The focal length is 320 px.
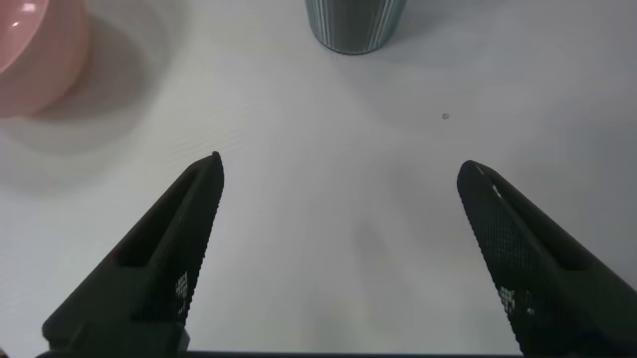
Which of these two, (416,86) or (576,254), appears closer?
(576,254)

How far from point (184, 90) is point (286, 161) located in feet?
0.332

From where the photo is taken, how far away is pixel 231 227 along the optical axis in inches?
9.24

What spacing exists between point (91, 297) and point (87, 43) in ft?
0.819

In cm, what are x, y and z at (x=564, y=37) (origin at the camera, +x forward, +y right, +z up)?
(25.4, 19.8, 11.6)

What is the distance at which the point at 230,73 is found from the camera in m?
0.258

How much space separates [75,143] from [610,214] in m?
0.403

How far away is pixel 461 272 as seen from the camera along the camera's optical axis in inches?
8.82

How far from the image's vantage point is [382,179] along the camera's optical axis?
0.781 ft

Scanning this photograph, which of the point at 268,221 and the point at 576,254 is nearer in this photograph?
the point at 576,254

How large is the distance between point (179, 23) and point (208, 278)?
0.687 ft

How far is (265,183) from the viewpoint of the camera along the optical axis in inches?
9.45

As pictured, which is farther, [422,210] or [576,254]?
[422,210]

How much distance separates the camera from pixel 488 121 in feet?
0.799

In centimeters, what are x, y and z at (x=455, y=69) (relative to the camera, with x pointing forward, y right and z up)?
(25.2, 10.9, 8.9)

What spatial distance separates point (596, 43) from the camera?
0.828 feet

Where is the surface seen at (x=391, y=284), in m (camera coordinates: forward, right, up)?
(0.224, 0.052, -0.071)

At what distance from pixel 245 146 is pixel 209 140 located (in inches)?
1.12

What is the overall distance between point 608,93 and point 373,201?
0.200 metres

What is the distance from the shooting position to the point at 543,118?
0.796ft

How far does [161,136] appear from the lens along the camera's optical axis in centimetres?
25.0
